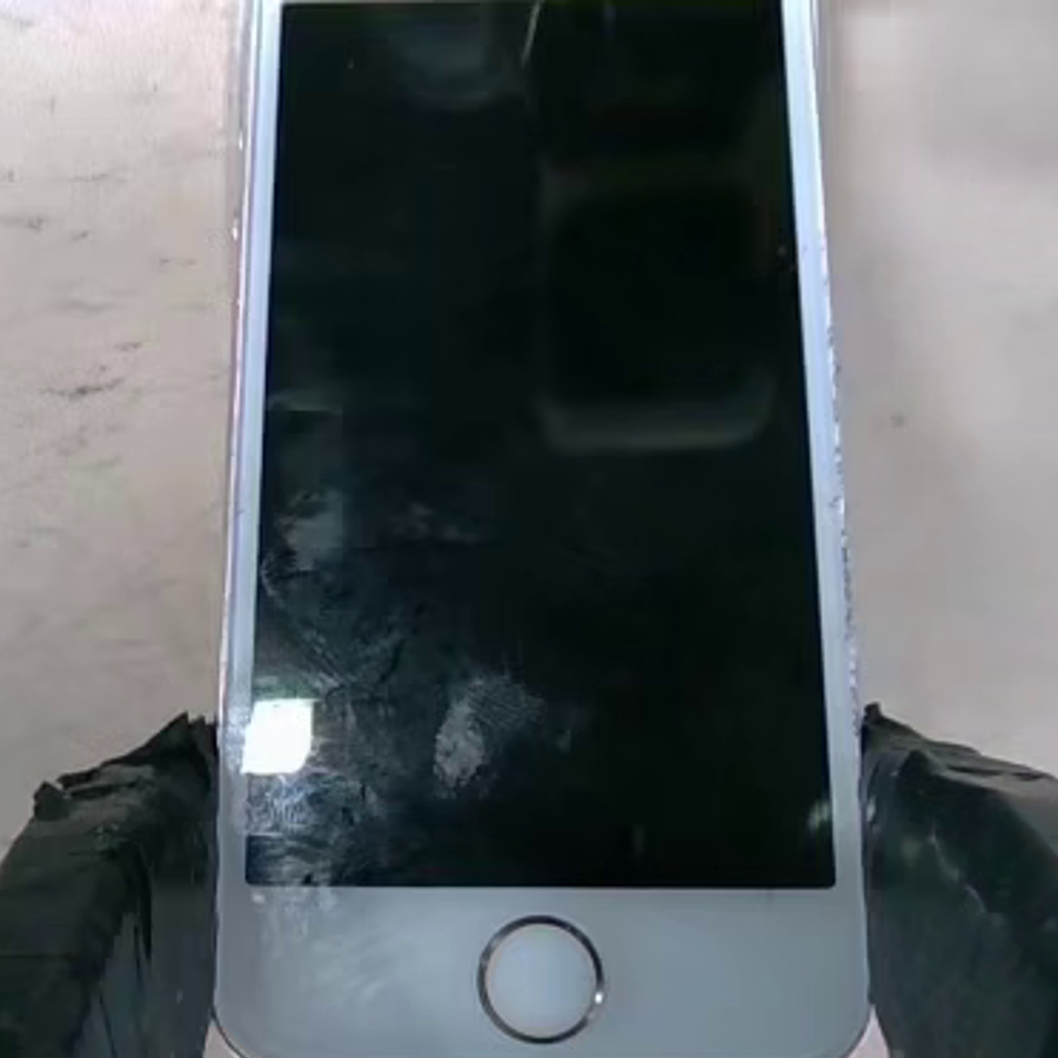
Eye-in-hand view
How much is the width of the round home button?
1.0 centimetres.
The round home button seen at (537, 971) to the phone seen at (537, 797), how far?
1.4 centimetres.
